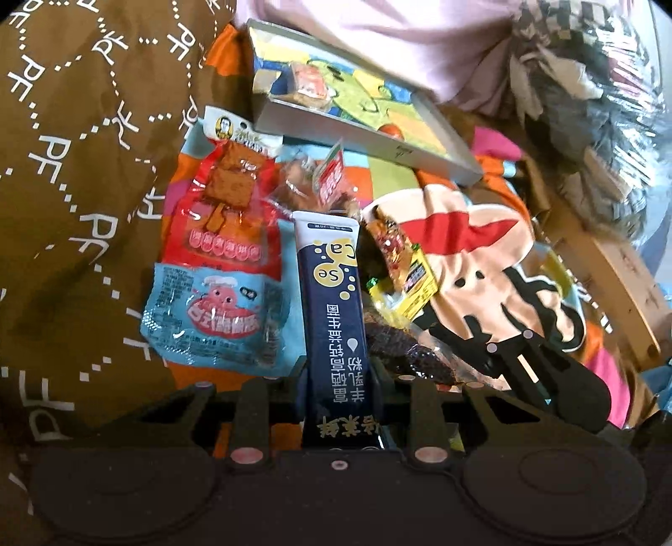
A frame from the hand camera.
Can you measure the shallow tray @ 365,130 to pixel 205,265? approx. 0.205 m
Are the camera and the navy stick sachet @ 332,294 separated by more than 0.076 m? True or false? true
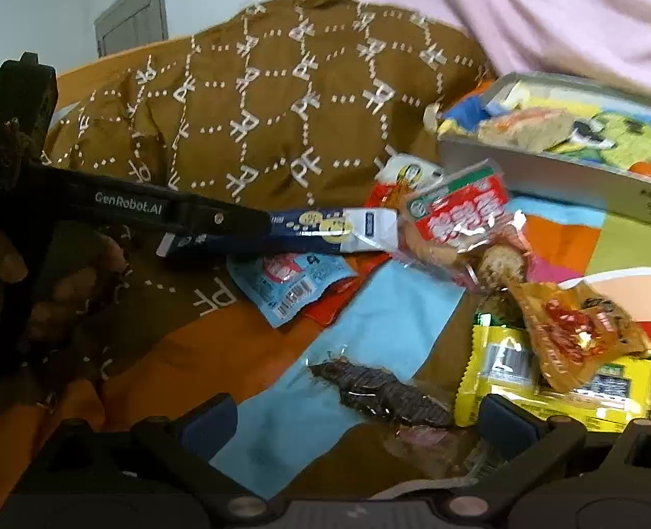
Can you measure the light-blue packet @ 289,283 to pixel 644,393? approx. 0.215 m
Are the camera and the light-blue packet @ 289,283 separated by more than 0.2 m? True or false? true
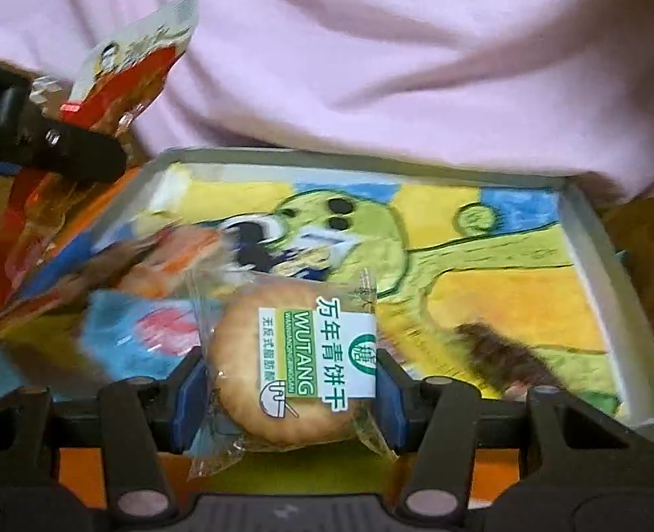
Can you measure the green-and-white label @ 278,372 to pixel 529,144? approx. 0.326 m
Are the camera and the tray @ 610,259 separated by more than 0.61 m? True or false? false
